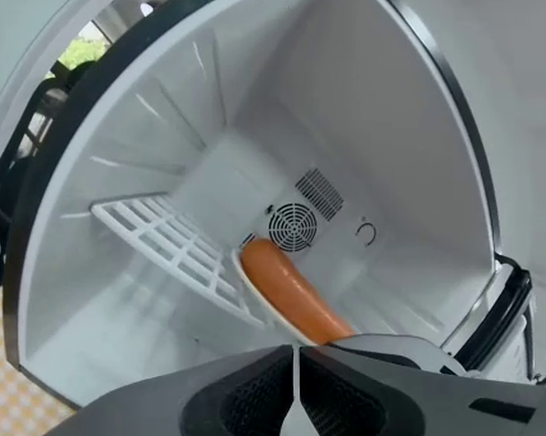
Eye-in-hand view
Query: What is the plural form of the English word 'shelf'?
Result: The plural form of 'shelf' is 'shelves'.
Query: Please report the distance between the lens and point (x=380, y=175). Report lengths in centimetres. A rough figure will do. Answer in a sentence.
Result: Point (x=380, y=175) appears at a camera distance of 25 cm.
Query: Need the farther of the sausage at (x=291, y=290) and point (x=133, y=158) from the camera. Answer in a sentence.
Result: From the camera's viewpoint, the farther of the sausage at (x=291, y=290) and point (x=133, y=158) is the sausage at (x=291, y=290).
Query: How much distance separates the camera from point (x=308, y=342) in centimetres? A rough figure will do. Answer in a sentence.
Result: From the look of it, point (x=308, y=342) is 16 cm from the camera.
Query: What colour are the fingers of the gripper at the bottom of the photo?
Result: Black and grey
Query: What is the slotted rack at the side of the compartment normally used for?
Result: It is normally used as a shelf to support items stored inside the compartment.
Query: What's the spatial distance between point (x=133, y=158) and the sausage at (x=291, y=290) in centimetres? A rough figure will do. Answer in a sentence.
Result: Taking depth into account, point (x=133, y=158) and the sausage at (x=291, y=290) are 18 cm apart.
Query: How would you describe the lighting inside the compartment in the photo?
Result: Fairly bright and even
